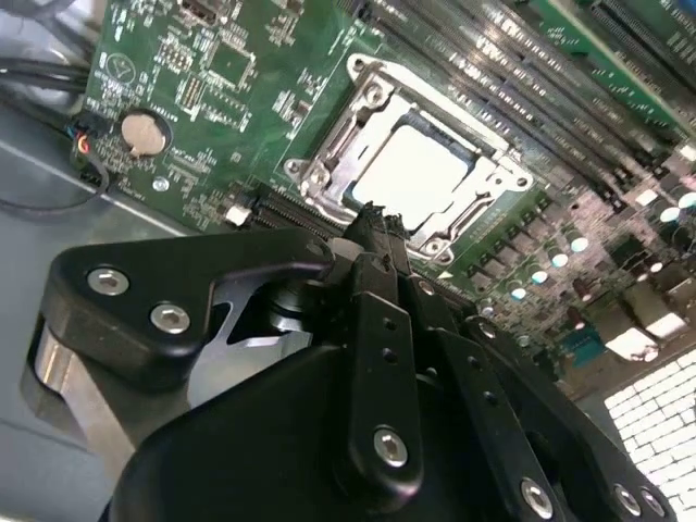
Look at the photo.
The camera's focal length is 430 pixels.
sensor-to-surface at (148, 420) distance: 64 millimetres
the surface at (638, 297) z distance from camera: 230 millimetres
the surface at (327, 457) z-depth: 64 millimetres
